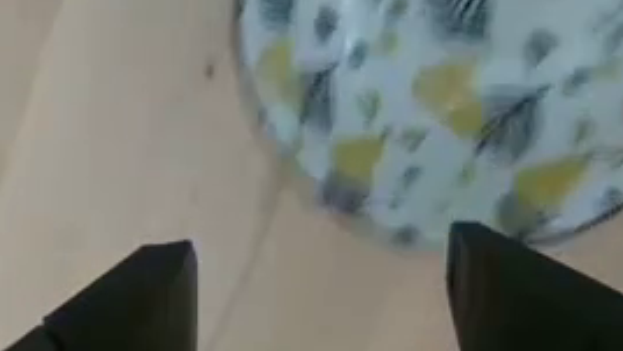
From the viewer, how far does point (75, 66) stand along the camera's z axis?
0.826 ft

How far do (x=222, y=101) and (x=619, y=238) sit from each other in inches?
5.52

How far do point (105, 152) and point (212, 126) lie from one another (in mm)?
39

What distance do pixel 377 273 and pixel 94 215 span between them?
4.03 inches

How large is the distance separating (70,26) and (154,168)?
57 mm

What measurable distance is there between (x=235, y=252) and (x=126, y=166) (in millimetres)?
49

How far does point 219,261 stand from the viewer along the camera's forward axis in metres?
0.270

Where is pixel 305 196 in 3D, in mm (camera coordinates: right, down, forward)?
(-3, 7, 262)

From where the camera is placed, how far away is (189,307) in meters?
0.097

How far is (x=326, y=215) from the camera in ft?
0.864

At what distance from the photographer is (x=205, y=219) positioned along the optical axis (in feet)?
0.870

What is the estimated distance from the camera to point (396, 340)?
0.275 m

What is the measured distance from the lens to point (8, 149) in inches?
10.26

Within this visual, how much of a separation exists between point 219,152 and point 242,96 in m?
0.021

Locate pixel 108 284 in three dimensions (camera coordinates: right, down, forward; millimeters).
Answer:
(-23, 12, 85)

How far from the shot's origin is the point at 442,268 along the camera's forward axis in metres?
0.267

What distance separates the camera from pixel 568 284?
87 millimetres

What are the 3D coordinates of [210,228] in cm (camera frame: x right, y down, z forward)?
(-3.6, 1.9, 26.6)
